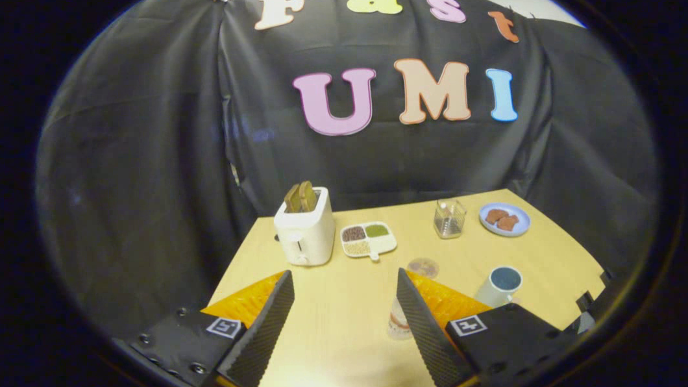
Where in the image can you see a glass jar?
(450,218)

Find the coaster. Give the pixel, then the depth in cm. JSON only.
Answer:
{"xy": [423, 267], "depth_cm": 47.1}

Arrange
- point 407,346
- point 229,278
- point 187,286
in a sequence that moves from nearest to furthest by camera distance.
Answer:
point 407,346
point 229,278
point 187,286

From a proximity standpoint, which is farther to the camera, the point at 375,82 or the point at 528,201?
the point at 528,201

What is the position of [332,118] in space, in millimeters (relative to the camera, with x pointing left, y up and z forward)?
(44, 320, 749)

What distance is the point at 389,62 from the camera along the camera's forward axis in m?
0.649

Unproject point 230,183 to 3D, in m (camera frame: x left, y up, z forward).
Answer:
(0.464, 0.046, 0.786)

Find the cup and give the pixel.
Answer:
[500, 286]

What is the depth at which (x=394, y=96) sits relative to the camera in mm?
712

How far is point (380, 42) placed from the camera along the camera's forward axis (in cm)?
61.0

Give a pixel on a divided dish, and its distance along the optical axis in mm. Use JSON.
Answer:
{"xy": [368, 239], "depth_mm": 595}

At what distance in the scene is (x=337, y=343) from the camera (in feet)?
0.988

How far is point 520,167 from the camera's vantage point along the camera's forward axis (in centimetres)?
82.1

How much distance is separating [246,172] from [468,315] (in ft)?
2.950

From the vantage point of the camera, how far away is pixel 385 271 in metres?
0.484

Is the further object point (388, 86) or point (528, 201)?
point (528, 201)

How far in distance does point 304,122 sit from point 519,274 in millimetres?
842

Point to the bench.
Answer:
[333,352]

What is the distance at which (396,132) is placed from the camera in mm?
773

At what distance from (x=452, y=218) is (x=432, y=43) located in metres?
0.794

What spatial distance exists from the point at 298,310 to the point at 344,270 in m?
0.169

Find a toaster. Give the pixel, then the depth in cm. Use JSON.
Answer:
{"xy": [304, 229], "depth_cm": 46.6}

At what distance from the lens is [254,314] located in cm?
8.2
